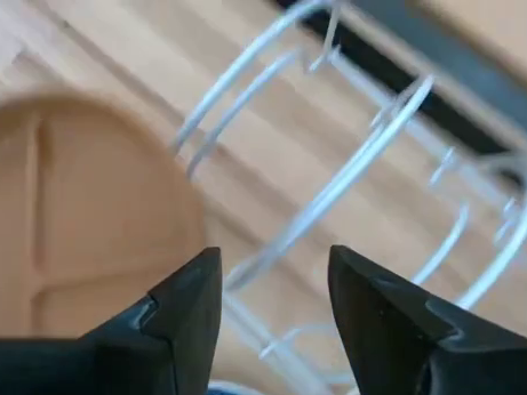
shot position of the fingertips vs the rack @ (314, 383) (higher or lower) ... higher
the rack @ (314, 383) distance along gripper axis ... 6.4 in
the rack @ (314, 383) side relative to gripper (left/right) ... right
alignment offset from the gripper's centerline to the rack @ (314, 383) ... 2.3 in to the right, 8.4 in down
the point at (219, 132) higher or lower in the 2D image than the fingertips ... higher
